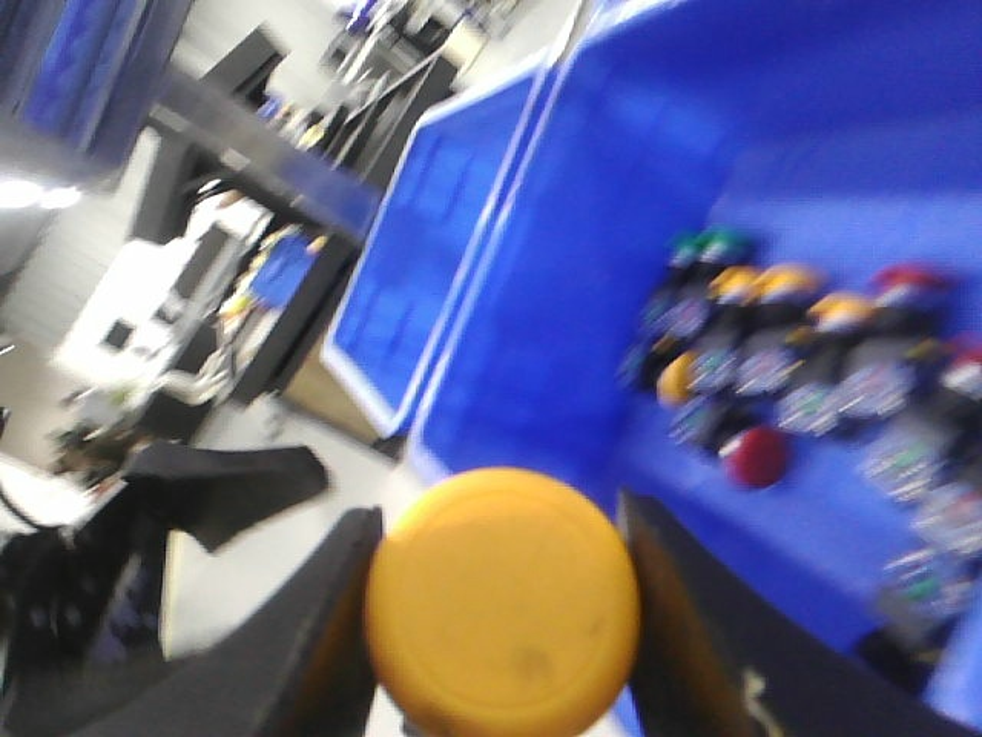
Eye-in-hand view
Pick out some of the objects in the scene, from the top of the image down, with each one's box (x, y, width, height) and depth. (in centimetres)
1. blue storage bin: [410, 0, 572, 651]; 49.9 cm
2. blue storage bin: [322, 63, 230, 373]; 100.9 cm
3. red ball: [873, 263, 78, 27]; 38.4 cm
4. red ball: [720, 425, 70, 63]; 44.2 cm
5. small clear bottle: [861, 425, 84, 80]; 35.4 cm
6. small clear bottle: [913, 481, 69, 79]; 32.5 cm
7. small clear bottle: [884, 548, 90, 78]; 31.8 cm

